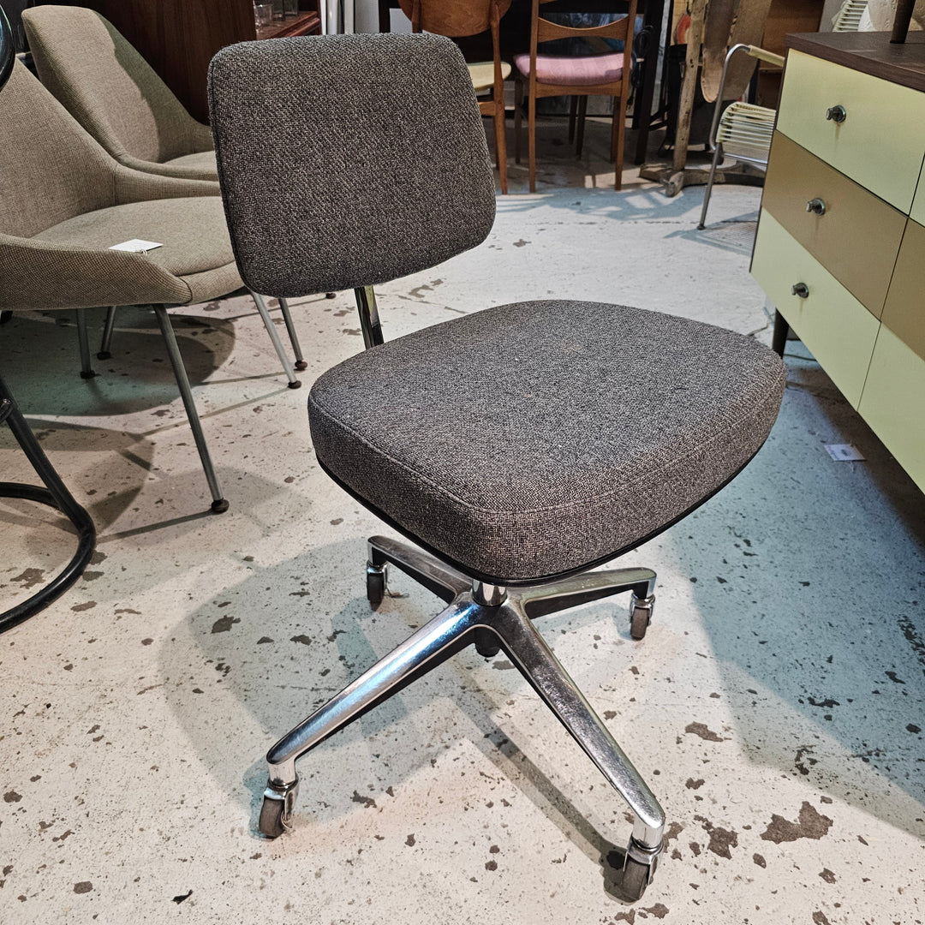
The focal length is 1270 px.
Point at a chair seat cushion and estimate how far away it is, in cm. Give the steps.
Pixel: (546, 430)
Endpoints: (316, 452), (778, 404)
Apparent size = sqrt((778 - 316)^2 + (452 - 404)^2) = 464 px
Physical size ≈ 50.1 cm
Depth = focal length * physical size / apparent size = 1270 * 50.1 / 464 = 137.1 cm
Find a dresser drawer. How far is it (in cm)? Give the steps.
Pixel: (818, 311)
Endpoints: (759, 222), (864, 378)
Apparent size = sqrt((864 - 759)^2 + (378 - 222)^2) = 188 px
Physical size ≈ 31.6 cm
Depth = focal length * physical size / apparent size = 1270 * 31.6 / 188 = 213.5 cm
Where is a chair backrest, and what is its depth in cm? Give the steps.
Pixel: (348, 159)
Endpoints: (217, 146), (492, 176)
Apparent size = sqrt((492 - 217)^2 + (176 - 146)^2) = 277 px
Physical size ≈ 33.4 cm
Depth = focal length * physical size / apparent size = 1270 * 33.4 / 277 = 153.1 cm
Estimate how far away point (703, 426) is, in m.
1.341
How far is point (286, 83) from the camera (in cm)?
147.1
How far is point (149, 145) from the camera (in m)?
2.756
